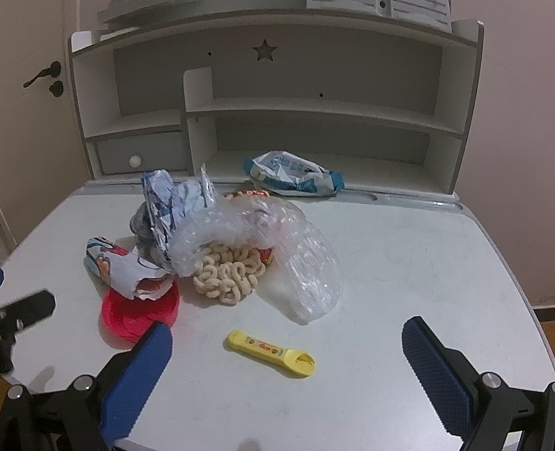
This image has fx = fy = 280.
Input: Of the spot at (212, 236) and the spot at (437, 283), which has the smaller depth? Answer in a sentence.
Output: Out of the spot at (212, 236) and the spot at (437, 283), closest to the camera is the spot at (212, 236).
Input: What's the distance from my viewpoint to the spot at (429, 411)? Roughly is fine. Answer in a sentence.
Output: Judging by eye, the spot at (429, 411) is 164 mm from the camera.
Input: Depth check: is the yellow packet @ (269, 352) in front of the spot at (93, 189) from the camera's point of view?
Output: yes
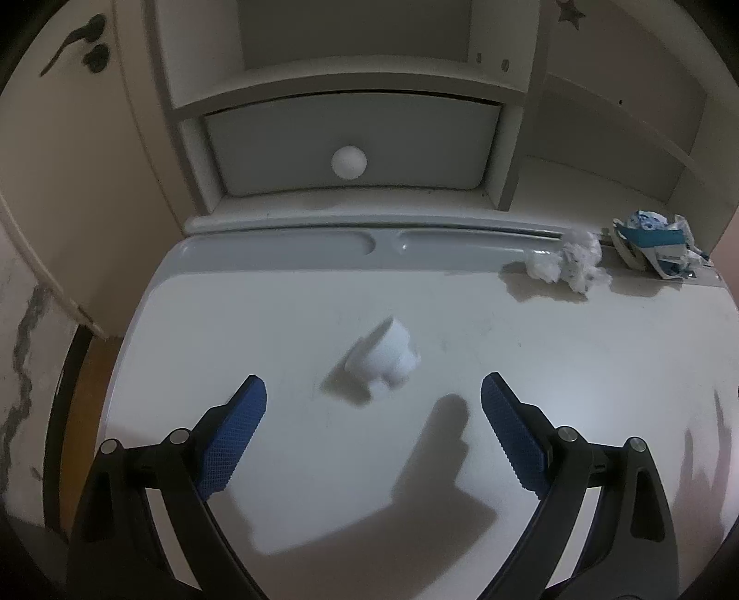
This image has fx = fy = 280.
Input: Of the round knob @ (349, 162) and the white desk @ (554, 360), which has the smaller depth? Answer in a sentence.
Output: Out of the round knob @ (349, 162) and the white desk @ (554, 360), closest to the camera is the white desk.
Input: What's the distance from my viewpoint to the pencil groove @ (324, 243)? Roughly is fine. Answer in a sentence.
Output: Judging by eye, the pencil groove @ (324, 243) is 184 mm from the camera.
Input: Depth check: is the crumpled white tissue @ (571, 263) in front of the small white crumpled paper ball @ (386, 358) from the camera's point of view?
Output: no
